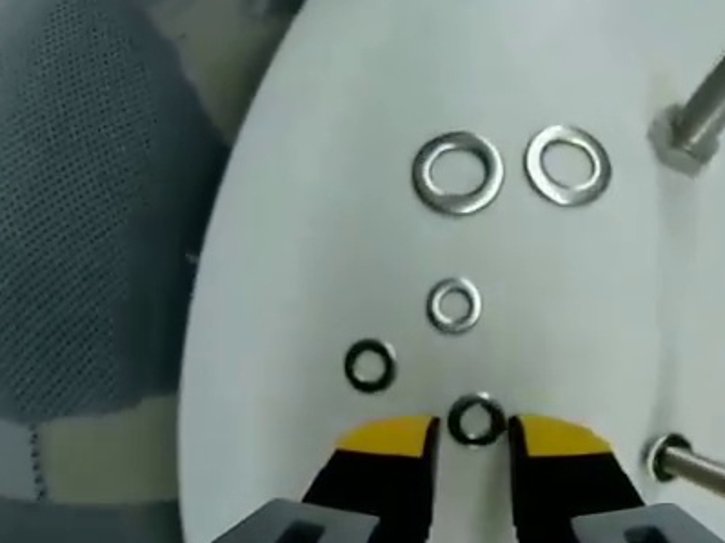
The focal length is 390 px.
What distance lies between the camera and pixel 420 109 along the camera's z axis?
0.154m

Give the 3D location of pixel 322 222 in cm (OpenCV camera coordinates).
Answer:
(-1.6, -1.9, 15.3)

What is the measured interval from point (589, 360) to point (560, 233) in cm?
4.8

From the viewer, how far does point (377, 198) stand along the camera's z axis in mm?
149

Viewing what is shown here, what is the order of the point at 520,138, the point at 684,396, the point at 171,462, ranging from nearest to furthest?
1. the point at 684,396
2. the point at 520,138
3. the point at 171,462

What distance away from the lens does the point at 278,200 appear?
0.161 metres

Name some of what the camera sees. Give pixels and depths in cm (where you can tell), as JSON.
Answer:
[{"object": "small bolt", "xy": [711, 473], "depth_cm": 6.4}, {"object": "large bolt", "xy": [711, 106], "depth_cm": 8.4}, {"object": "mesh chair", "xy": [68, 224]}]

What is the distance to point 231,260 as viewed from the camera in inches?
6.33

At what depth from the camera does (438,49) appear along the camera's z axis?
160mm

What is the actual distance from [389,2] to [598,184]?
0.152 metres

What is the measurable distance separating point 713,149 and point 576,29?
93mm

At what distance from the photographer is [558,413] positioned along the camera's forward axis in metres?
0.113

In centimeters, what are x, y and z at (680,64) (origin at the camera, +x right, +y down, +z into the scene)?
(15.5, -10.8, 12.5)

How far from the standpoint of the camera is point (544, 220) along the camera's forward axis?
12.9cm

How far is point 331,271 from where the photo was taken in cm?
14.7

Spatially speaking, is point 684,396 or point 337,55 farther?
point 337,55

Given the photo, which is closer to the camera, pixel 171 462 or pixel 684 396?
pixel 684 396
